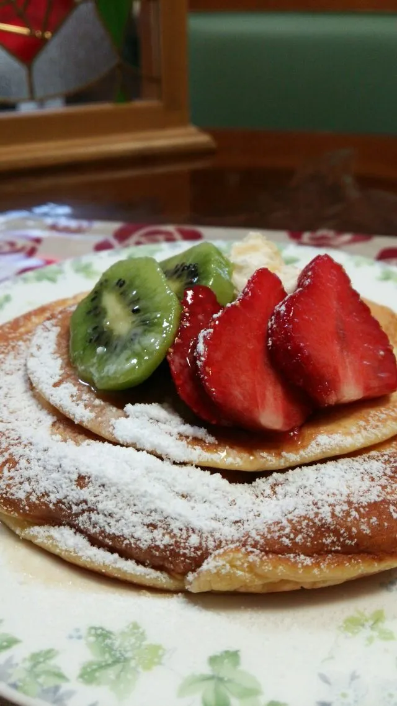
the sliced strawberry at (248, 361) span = 4.0 cm
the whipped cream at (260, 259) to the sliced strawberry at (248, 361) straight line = 5.9 cm
